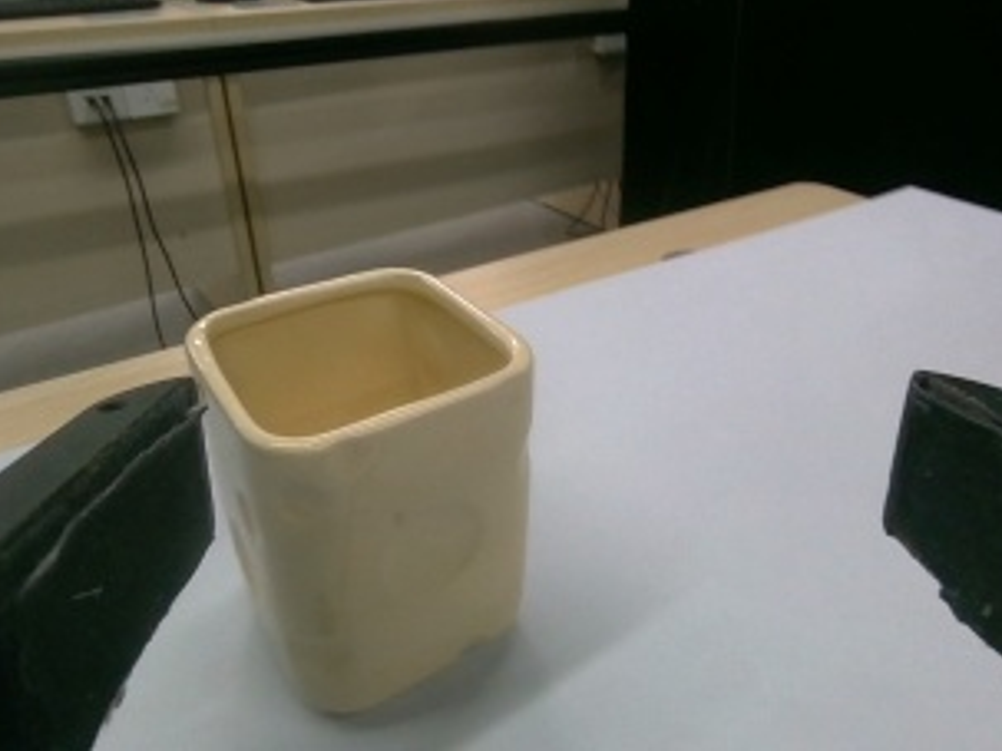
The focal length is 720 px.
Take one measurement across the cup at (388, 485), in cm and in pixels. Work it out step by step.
True size ≈ 12.8 cm
Opposite edges: (340, 278), (431, 671)
Size in pixels = sqrt((431 - 340)^2 + (671 - 278)^2) = 403 px
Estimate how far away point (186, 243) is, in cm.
139.6
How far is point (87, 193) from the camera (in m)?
1.25
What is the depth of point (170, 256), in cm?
139.7
